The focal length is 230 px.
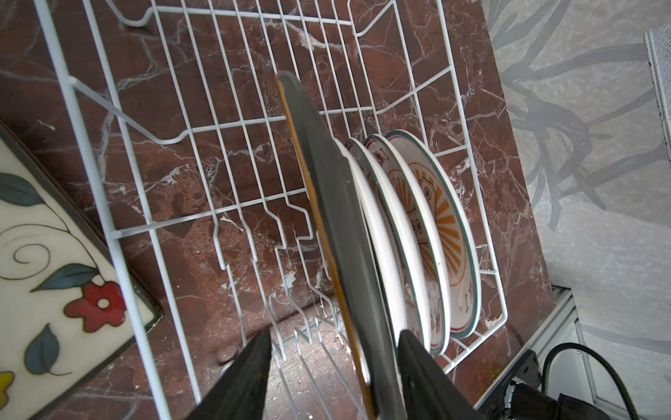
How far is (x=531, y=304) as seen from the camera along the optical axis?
1.679 feet

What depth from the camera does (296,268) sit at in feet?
0.954

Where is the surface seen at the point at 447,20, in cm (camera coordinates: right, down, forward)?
(21.5, -33.4, 44.6)

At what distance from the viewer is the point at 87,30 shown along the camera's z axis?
0.218 m

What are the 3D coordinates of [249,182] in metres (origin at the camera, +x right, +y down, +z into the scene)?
(-0.098, -0.029, 0.273)

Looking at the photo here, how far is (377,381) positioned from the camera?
87mm

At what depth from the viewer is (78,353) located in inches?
7.51

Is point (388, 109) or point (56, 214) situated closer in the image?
point (56, 214)

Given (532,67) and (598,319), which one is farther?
(598,319)

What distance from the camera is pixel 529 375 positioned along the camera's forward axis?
472 mm

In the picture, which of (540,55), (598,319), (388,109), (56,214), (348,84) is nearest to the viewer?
(56,214)

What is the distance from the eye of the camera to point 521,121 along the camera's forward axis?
56.7 centimetres

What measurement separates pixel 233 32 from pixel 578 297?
878 mm

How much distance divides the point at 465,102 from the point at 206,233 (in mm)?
490

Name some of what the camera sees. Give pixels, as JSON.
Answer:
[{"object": "upright black-backed square plate", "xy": [326, 181]}]

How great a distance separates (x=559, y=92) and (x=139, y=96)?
73.0cm

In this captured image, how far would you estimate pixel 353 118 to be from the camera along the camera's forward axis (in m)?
0.339
